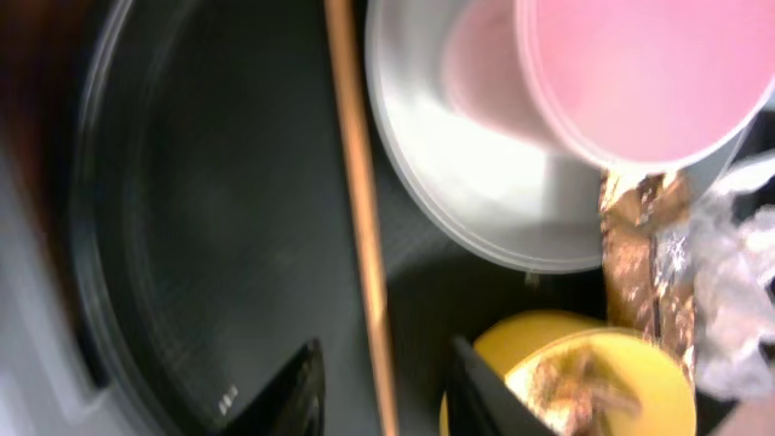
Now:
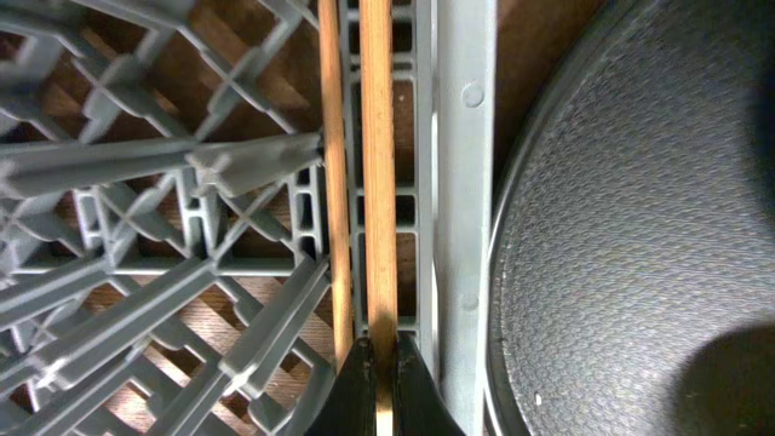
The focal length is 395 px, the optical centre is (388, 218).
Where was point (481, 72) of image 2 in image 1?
moved
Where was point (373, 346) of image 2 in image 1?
on the gripper
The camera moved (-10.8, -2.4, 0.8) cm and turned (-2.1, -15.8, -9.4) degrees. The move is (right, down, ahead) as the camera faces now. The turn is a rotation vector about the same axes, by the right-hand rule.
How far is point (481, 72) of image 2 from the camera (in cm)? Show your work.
Same point in image 1: it moved, so can't triangulate
Depth: about 6.8 cm
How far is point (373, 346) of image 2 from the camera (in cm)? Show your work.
Same point in image 1: it moves with the camera, so can't triangulate
Depth: about 9.0 cm
